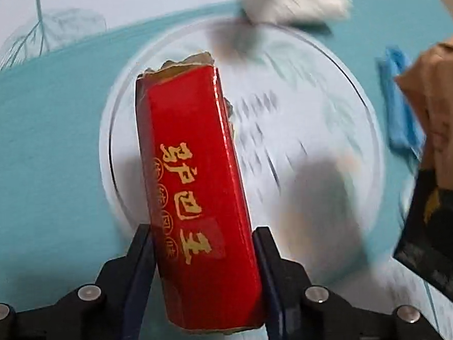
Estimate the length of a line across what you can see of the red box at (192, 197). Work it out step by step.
Real size: about 3.4 cm
Endpoints: (147, 205), (243, 189)
Size in pixels = sqrt((243 - 147)^2 + (205 - 189)^2) = 97 px
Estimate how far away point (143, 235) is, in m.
0.11
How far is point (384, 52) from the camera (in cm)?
25.6
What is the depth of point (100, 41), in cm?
22.2
